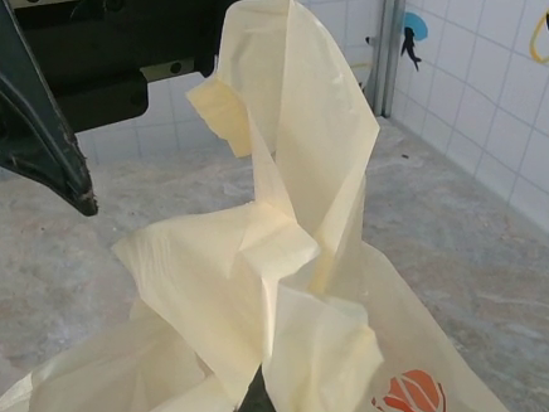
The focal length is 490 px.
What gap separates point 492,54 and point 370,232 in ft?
1.017

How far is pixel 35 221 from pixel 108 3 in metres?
0.544

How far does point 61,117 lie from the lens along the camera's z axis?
0.150m

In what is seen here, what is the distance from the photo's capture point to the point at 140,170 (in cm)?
76.1

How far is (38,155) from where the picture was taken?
0.173 m

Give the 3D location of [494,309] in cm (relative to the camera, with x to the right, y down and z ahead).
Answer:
(23.4, 11.0, 52.2)

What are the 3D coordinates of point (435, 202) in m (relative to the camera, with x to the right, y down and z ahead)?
(0.225, -0.005, 0.687)

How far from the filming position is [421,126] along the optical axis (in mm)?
874

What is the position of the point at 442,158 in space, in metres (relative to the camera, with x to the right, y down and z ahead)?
(0.274, -0.078, 0.800)

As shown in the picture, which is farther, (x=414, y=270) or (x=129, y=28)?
(x=414, y=270)

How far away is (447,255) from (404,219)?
0.081 m

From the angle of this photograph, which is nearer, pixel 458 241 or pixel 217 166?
pixel 458 241

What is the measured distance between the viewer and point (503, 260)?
58.5 centimetres

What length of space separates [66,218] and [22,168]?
0.520 metres

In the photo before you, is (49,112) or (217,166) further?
(217,166)

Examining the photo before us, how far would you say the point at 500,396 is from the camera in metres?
0.436

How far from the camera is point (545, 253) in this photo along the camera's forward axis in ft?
1.955

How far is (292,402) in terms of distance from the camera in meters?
0.073

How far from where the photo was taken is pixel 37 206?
2.246ft

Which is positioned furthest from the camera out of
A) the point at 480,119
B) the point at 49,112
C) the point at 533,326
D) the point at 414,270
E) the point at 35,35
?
the point at 480,119

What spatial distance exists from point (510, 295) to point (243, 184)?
1.252 feet

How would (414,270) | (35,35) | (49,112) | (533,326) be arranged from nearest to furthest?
(49,112) → (35,35) → (533,326) → (414,270)

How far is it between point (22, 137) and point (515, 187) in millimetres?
673
